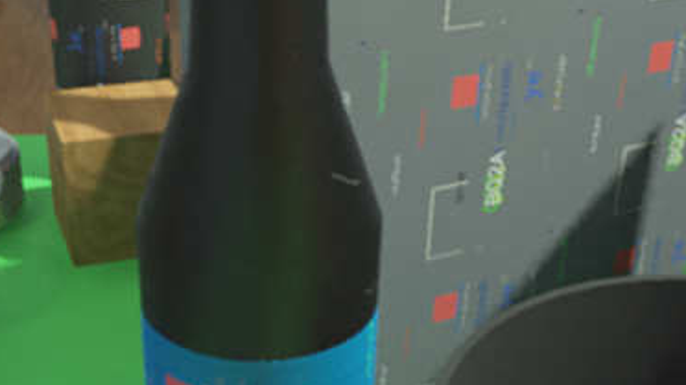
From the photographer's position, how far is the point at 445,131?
377 millimetres

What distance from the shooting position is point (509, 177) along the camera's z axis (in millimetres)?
399

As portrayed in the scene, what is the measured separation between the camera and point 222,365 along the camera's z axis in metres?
0.268

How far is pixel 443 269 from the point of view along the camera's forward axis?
0.401 m
